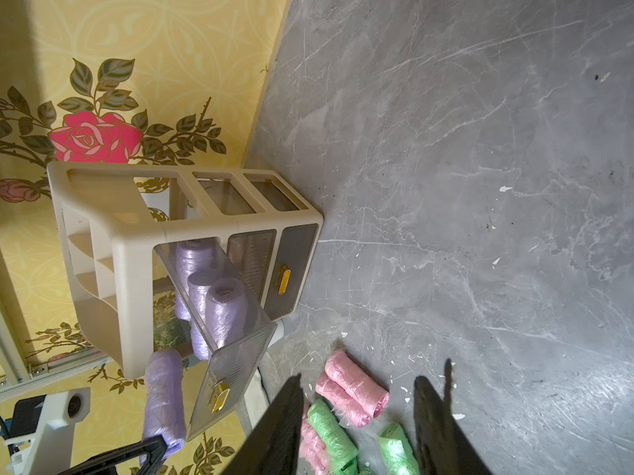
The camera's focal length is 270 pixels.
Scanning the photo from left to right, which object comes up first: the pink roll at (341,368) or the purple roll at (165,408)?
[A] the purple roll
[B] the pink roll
[A] the purple roll
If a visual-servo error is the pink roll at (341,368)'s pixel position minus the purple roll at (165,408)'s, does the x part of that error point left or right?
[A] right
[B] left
[A] right
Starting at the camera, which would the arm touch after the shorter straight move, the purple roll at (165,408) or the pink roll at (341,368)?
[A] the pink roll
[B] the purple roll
[B] the purple roll
